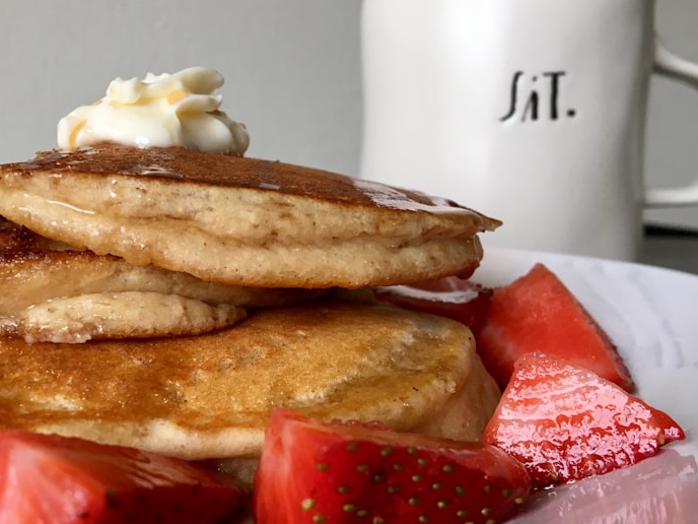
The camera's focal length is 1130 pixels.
[INFO] the white ceramic mug at pixel (534, 101) ↔ the strawberry slice at pixel (373, 489) distance: 18 cm.
